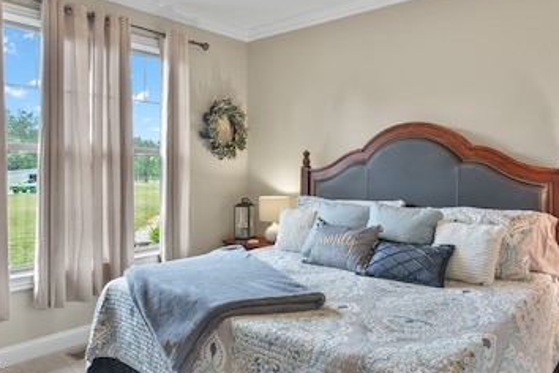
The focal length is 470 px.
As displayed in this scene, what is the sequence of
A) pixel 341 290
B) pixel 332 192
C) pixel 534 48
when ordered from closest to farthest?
pixel 341 290
pixel 534 48
pixel 332 192

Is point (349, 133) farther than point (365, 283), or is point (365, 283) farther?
point (349, 133)

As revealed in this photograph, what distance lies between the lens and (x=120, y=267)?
352cm

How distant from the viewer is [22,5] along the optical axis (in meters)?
3.03

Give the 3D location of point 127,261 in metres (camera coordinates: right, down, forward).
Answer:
(-1.16, 0.56, 3.53)

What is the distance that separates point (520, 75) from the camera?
3.21m

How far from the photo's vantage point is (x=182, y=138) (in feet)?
13.0

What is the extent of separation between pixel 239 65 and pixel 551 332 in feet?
11.2

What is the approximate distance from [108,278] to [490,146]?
115 inches

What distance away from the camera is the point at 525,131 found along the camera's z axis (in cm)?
321

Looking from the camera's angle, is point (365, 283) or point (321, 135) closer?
point (365, 283)

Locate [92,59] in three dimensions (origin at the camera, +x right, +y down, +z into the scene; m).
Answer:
(-1.38, -0.93, 3.34)

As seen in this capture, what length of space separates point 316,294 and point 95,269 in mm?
1959

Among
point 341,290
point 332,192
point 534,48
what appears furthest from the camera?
point 332,192

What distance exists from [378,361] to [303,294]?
1.97ft

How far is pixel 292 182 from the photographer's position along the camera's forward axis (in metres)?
4.42

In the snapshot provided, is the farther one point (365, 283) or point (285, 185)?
point (285, 185)

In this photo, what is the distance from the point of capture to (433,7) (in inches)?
140

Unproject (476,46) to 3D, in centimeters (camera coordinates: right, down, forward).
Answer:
(137, -99, 339)

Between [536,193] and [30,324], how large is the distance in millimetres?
3428

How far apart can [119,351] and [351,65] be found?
9.34 feet

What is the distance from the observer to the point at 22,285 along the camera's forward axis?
312 cm

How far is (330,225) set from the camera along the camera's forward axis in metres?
3.25
